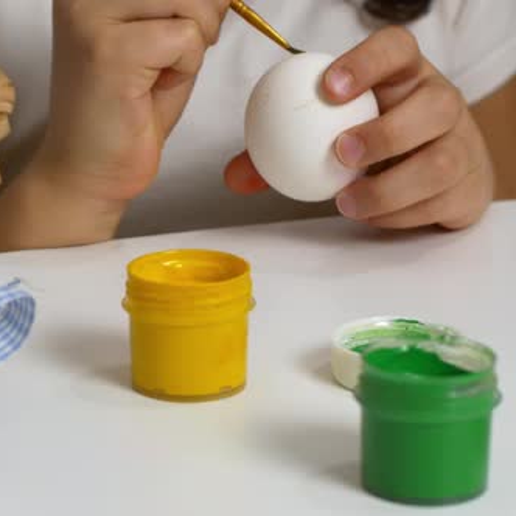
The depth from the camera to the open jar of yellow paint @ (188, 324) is 557 millimeters.
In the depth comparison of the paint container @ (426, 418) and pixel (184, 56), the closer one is the paint container @ (426, 418).
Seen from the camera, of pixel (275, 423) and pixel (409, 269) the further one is pixel (409, 269).
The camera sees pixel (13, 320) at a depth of 544 millimeters.
